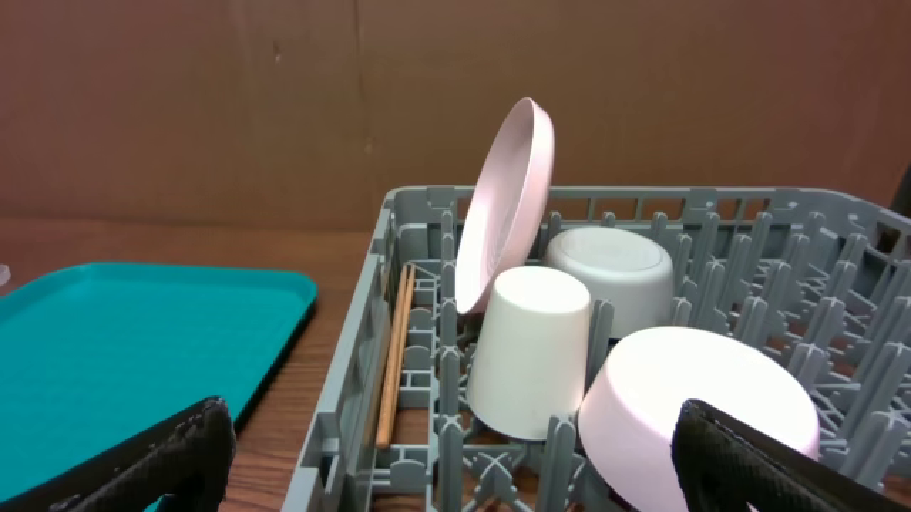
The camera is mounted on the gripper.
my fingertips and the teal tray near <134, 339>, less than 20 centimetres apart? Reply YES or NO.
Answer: NO
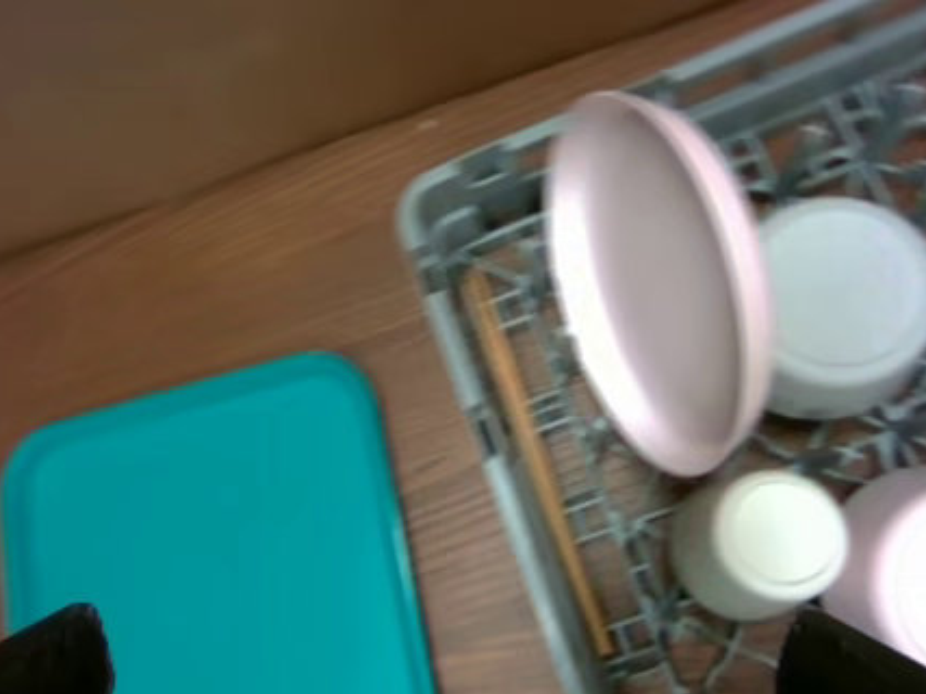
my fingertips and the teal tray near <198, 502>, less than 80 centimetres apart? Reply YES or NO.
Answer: YES
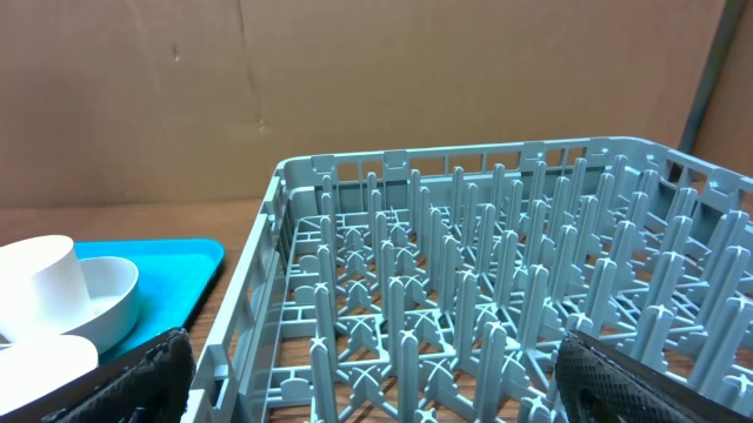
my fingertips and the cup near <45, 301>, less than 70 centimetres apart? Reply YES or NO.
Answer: YES
